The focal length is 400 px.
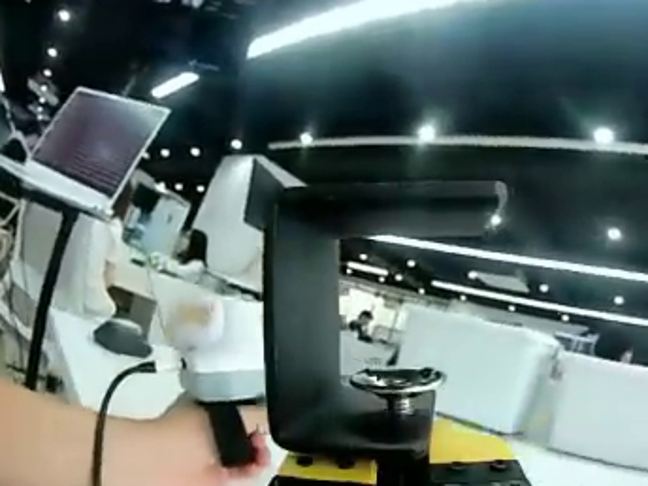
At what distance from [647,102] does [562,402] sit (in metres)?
2.369

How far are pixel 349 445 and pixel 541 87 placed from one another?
296.0cm

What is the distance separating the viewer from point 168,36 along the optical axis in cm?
75.6

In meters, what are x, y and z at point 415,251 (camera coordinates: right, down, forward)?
(1.162, 0.111, 4.987)

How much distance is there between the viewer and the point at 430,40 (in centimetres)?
248.7

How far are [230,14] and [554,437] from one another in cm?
118.0

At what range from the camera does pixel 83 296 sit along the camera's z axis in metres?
1.118

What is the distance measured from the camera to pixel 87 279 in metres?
1.164

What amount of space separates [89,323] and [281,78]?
3571 mm

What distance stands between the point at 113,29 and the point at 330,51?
2.611m

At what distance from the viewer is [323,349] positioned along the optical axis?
4.05 inches

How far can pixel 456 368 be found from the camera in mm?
939

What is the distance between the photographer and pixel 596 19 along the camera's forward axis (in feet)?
5.313

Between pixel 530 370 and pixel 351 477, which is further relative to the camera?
pixel 530 370

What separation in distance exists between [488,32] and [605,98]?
950 millimetres

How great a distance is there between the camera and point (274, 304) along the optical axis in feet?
0.298

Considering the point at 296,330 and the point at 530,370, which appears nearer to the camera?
the point at 296,330

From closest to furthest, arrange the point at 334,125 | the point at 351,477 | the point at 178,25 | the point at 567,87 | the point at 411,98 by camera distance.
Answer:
the point at 351,477 → the point at 178,25 → the point at 567,87 → the point at 411,98 → the point at 334,125

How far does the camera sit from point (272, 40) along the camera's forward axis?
2.740 metres

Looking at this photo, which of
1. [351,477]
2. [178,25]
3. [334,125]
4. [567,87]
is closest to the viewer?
[351,477]

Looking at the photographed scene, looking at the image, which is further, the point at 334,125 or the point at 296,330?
the point at 334,125

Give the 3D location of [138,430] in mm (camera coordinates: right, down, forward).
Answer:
(-121, 114, 208)

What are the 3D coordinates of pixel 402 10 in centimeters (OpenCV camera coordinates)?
(39.6, -135.1, 199.8)
